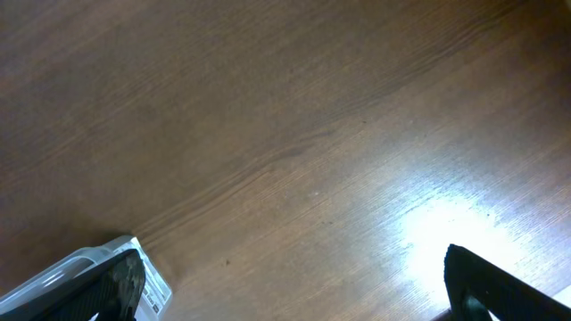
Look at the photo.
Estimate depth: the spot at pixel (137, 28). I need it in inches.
15.1 inches
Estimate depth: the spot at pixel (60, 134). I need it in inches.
15.1 inches
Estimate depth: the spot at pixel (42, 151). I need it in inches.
15.1 inches
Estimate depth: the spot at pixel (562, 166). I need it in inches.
16.4 inches
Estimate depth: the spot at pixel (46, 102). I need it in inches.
15.0 inches
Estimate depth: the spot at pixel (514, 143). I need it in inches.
16.2 inches
